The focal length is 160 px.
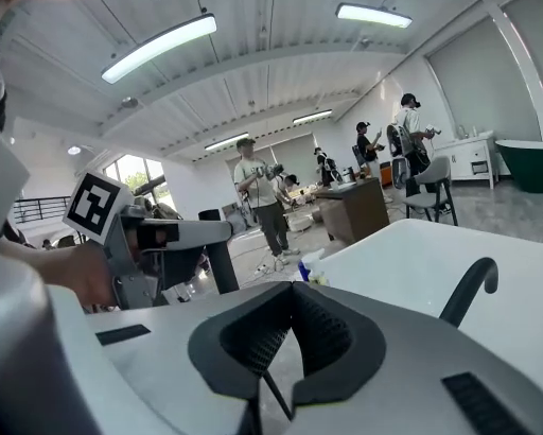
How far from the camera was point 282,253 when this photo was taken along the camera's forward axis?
2292 mm

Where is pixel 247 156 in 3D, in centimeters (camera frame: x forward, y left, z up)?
(200.2, 32.2, 78.8)

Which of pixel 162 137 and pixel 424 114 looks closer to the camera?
pixel 424 114

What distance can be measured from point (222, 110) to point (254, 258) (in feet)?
9.969

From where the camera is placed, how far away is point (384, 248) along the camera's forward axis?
746 millimetres

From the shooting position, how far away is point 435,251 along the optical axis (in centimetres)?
56.1

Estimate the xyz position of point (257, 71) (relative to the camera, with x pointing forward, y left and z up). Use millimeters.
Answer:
(2032, 300, 2350)

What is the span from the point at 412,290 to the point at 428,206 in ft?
2.631

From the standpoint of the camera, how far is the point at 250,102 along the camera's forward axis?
2.952 metres

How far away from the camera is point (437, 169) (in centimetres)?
104.5

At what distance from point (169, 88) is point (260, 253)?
2.946 meters

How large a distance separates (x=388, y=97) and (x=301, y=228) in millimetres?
3790

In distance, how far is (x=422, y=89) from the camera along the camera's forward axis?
173.2 centimetres

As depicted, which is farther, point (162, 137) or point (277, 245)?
point (162, 137)

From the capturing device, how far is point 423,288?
0.627m

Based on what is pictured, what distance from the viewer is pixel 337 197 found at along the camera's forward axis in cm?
150.6

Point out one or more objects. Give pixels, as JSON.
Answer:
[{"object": "faucet", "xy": [471, 285]}]

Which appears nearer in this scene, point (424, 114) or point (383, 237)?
point (383, 237)
